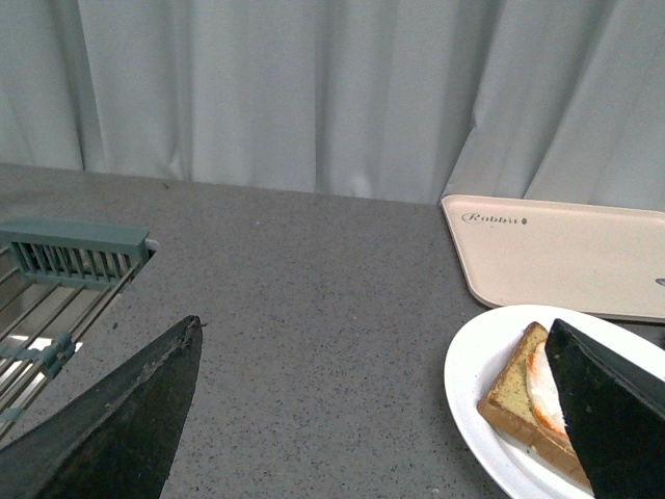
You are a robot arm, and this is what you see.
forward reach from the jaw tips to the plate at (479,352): 19.8cm
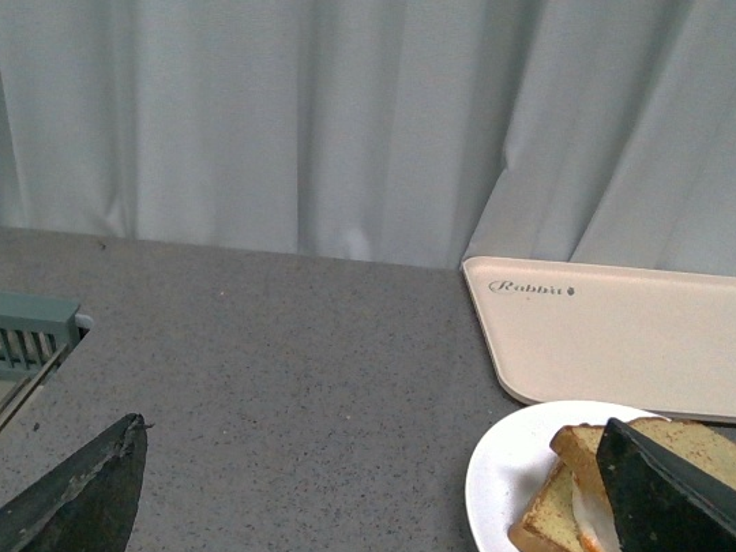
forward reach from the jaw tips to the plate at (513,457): 20.4cm
